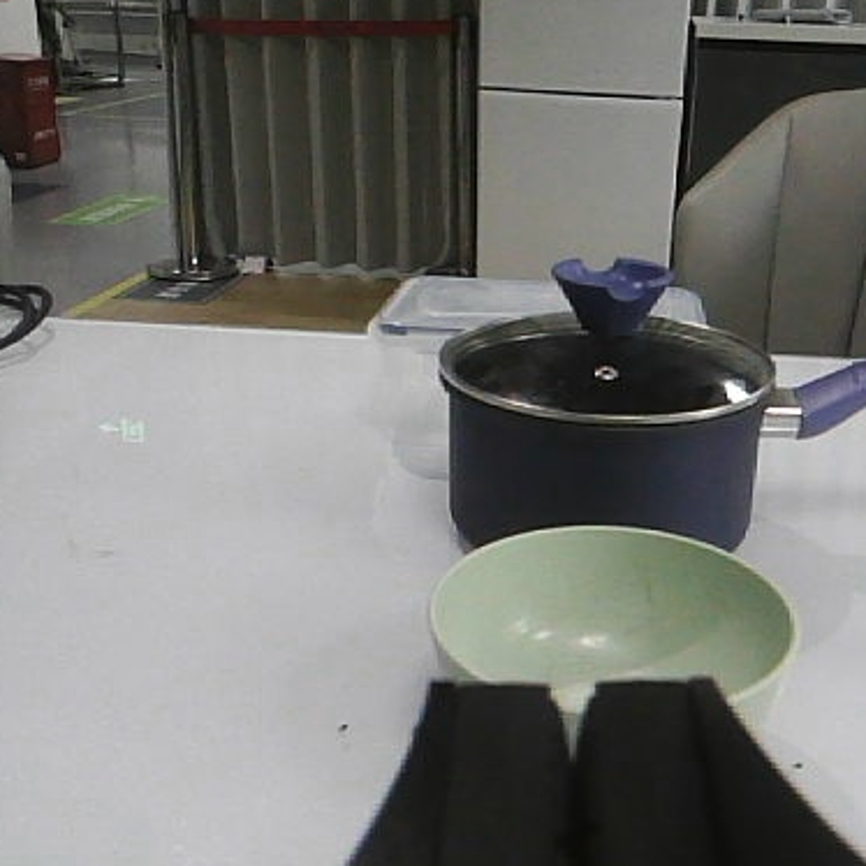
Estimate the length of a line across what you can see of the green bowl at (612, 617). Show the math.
Actual span ≈ 13.3 cm
Opposite edges: (431, 626), (797, 626)
Span in pixels = 797 − 431 = 366 px
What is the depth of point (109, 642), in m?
0.494
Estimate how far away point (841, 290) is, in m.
1.607
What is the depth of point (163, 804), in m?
0.400
